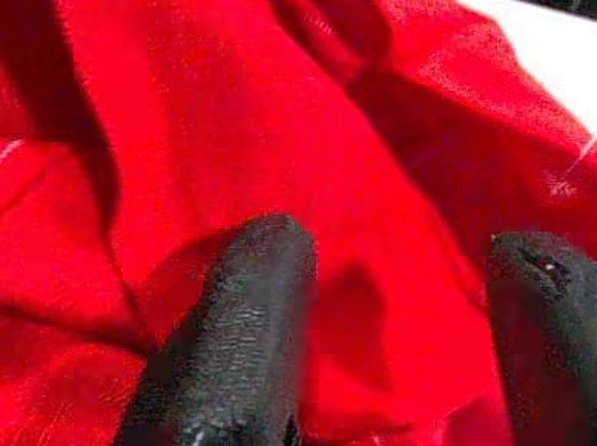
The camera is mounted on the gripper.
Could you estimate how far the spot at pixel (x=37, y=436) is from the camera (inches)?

approximately 4 inches

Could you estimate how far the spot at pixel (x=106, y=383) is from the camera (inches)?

approximately 4 inches

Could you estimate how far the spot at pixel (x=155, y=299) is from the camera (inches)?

approximately 4 inches

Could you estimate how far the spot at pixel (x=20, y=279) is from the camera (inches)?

approximately 4 inches

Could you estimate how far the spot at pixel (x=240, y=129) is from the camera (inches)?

approximately 4 inches

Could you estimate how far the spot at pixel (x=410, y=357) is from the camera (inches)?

approximately 5 inches

